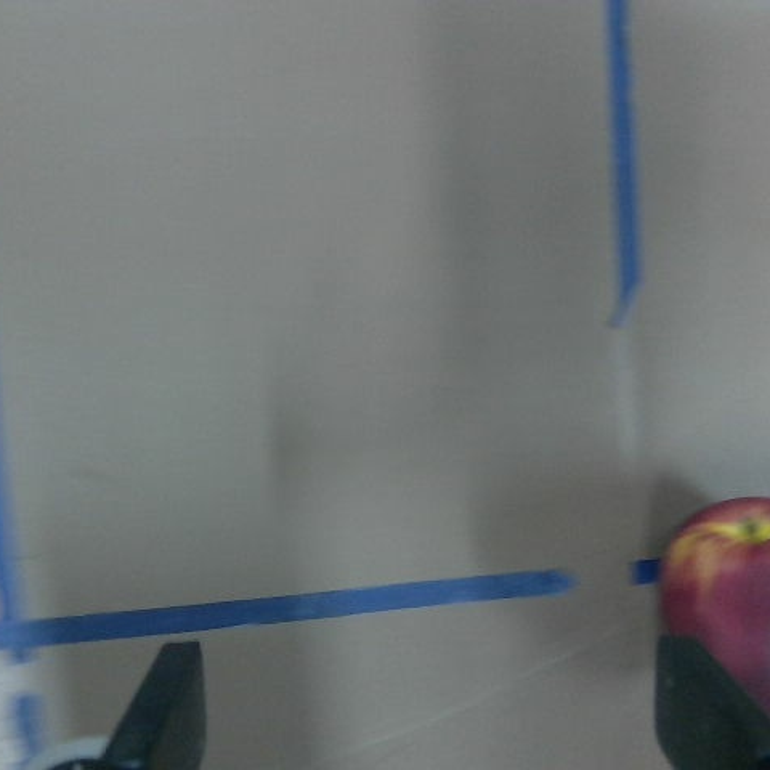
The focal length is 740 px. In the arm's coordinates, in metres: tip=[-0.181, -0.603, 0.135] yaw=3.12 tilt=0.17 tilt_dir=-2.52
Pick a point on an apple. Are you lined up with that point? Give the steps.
Apple: at (767, 581)
Going straight down, the gripper lands at: (354, 527)
Offset right in the picture ≈ 0.148 m
Offset up in the picture ≈ -0.019 m
Picture right, in the arm's axes = (cos(yaw), sin(yaw)) = (cos(3.12), sin(3.12)) = (-1.000, 0.022)
Picture up, in the arm's axes = (-sin(yaw), cos(yaw)) = (-0.022, -1.000)
Move = offset right × picture right + offset up × picture up = 0.148 × (-1.000, 0.022) + (-0.019) × (-0.022, -1.000) = (-0.148, 0.022) m
Goal = tip + move = (-0.181, -0.603) + (-0.148, 0.022) = (-0.329, -0.581) m
Distance to move = √((-0.148)² + 0.022²) = 0.150 m
Lined up (within 0.02 m)? 0.150 ≥ 0.02, so no
